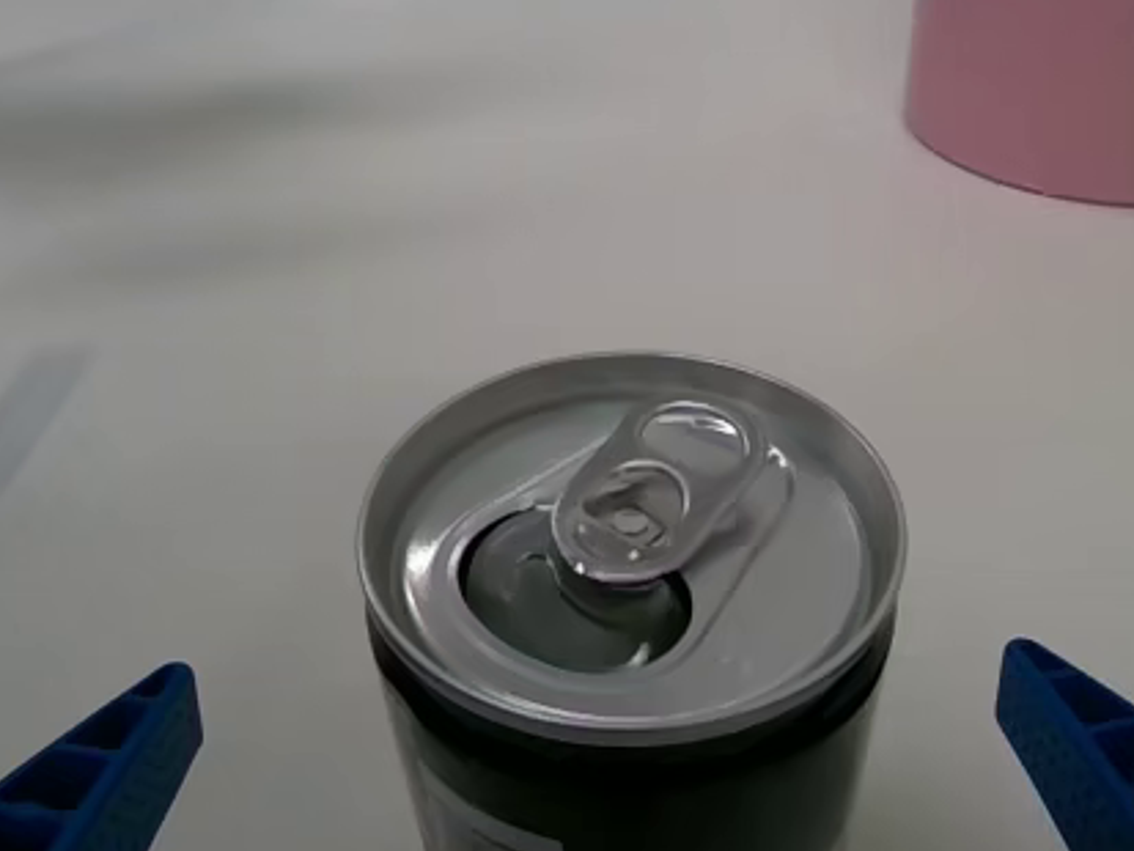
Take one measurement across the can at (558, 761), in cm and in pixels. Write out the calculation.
True size ~ 4.6 cm
Edge pixels: (394, 729), (849, 820)
Apparent size = sqrt((849 - 394)**2 + (820 - 729)**2) = 464 px
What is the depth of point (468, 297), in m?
0.34
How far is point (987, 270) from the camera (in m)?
0.34
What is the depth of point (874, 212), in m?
0.38
